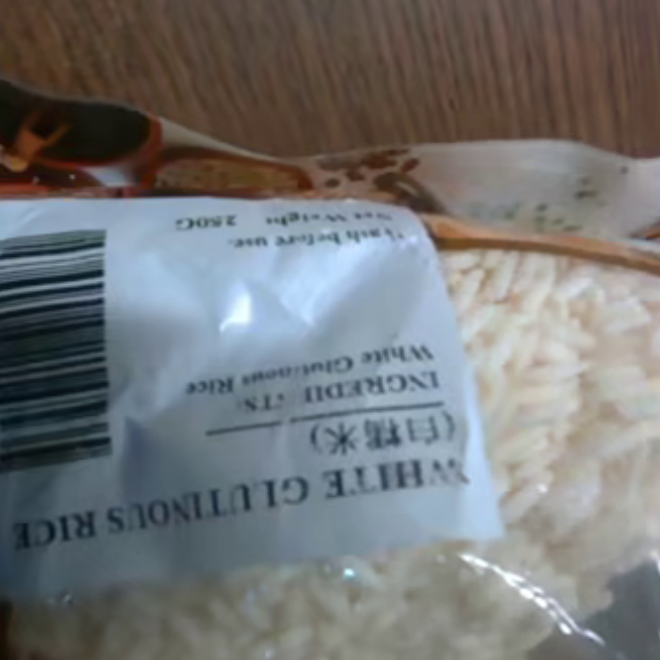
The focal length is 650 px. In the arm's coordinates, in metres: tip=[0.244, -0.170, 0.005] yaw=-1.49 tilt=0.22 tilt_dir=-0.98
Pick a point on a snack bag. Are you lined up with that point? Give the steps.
Snack bag: pixel (431, 349)
Spot straight below the gripper: (241, 514)
Gap right in the image ~ 0.012 m
Gap up in the image ~ 0.042 m
Image right, in the arm's axes = (cos(yaw), sin(yaw)) = (cos(-1.49), sin(-1.49)) = (0.081, -0.997)
Image up, in the arm's axes = (-sin(yaw), cos(yaw)) = (0.997, 0.081)
Move = gap right * image right + gap up * image up = 0.012 * (0.081, -0.997) + 0.042 * (0.997, 0.081) = (0.043, -0.009) m
Target = tip + move = (0.244, -0.170) + (0.043, -0.009) = (0.287, -0.179) m
Distance to move = sqrt(0.043**2 + (-0.009)**2) = 0.044 m
Lined up (within 0.02 m)? 0.044 >= 0.02, so no
